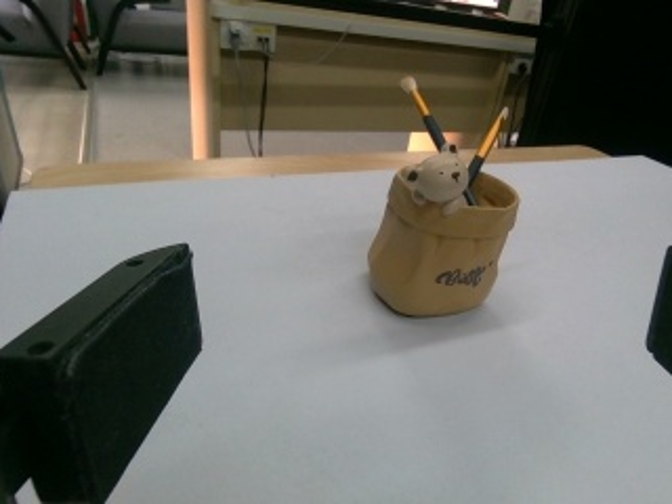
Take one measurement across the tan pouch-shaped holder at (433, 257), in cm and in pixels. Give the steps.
Actual size ≈ 7.4 cm
Edges: (380, 223), (496, 260)
Size in pixels = √((496 - 380)² + (260 - 223)²) = 122 px
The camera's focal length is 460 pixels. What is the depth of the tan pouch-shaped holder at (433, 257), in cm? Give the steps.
Distance from the camera = focal length × actual size / size in pixels = 460 × 7.4 / 122 = 27.9 cm
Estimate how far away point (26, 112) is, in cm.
234.8
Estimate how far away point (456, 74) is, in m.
1.774
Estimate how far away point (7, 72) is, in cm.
290.3
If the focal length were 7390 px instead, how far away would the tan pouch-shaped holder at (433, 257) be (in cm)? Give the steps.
Distance from the camera = focal length × actual size / size in pixels = 7390 × 7.4 / 122 = 448.2 cm
